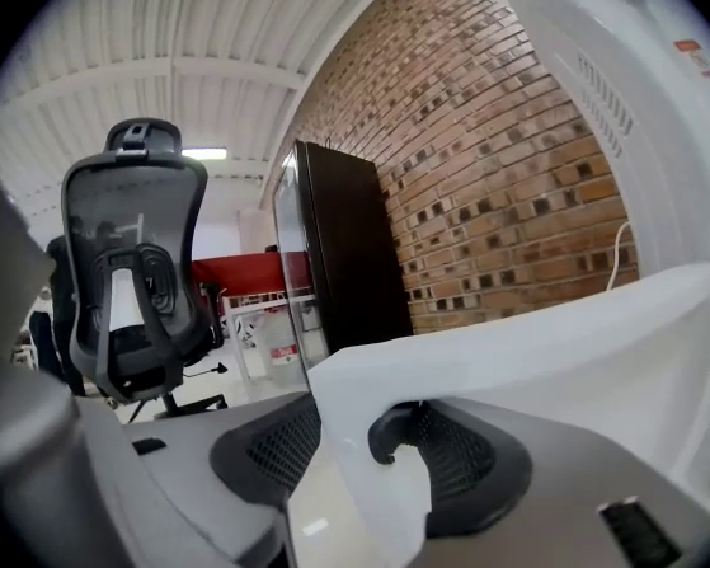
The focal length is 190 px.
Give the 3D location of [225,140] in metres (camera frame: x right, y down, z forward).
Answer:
(-1.825, -2.002, 2.094)

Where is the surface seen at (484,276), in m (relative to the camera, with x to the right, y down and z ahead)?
(0.426, -0.030, 0.553)

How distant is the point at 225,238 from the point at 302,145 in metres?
3.47

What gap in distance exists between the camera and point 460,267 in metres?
0.62

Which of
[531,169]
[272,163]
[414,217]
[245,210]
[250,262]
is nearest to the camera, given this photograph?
[531,169]

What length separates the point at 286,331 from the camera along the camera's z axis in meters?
1.08

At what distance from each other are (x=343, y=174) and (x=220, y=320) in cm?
80.4

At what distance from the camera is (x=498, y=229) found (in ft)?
1.62

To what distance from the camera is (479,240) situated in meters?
0.55

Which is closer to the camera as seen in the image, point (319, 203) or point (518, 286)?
point (518, 286)

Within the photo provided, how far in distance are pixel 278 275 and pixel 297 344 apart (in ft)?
1.16

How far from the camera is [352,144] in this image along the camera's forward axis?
1.00 m

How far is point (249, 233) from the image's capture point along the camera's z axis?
3.41 metres

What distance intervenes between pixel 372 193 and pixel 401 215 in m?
0.16

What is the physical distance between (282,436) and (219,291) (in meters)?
0.91

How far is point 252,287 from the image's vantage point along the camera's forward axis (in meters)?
0.85

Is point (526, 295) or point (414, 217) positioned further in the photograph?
point (414, 217)

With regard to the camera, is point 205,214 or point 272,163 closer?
point 272,163

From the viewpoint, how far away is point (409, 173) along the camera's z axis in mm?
732

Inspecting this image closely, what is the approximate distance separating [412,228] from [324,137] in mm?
1066

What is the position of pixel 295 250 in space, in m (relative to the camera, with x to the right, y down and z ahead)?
(-0.221, -0.123, 0.698)

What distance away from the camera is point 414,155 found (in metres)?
0.70

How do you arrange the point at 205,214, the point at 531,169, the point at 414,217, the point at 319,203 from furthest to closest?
the point at 205,214
the point at 414,217
the point at 319,203
the point at 531,169
